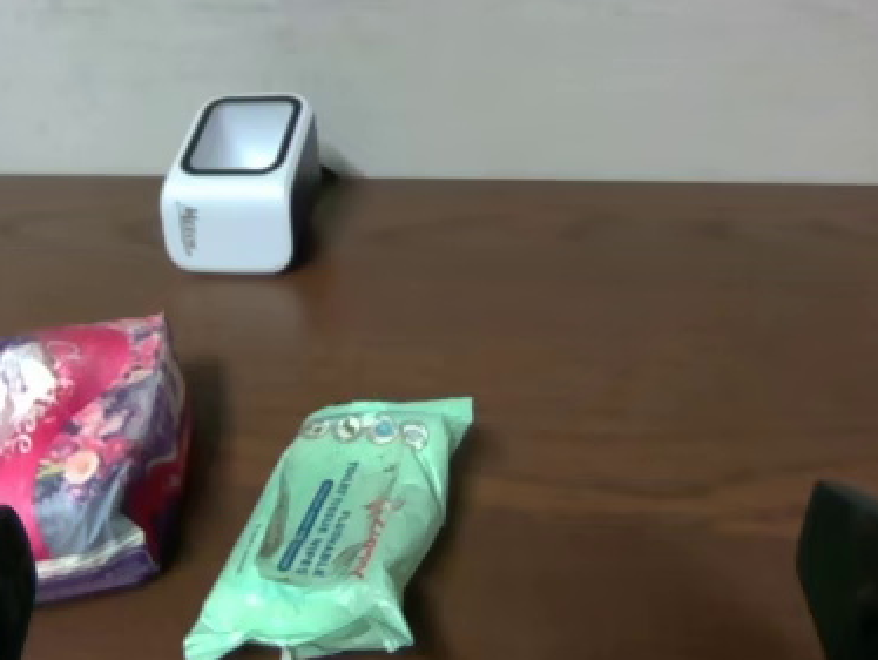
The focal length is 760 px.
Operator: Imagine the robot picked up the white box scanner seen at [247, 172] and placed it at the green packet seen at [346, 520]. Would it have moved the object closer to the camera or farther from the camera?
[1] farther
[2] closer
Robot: 2
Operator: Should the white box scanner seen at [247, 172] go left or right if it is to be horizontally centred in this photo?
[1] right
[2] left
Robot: 1
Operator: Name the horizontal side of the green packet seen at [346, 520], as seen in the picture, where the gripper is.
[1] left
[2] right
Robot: 2
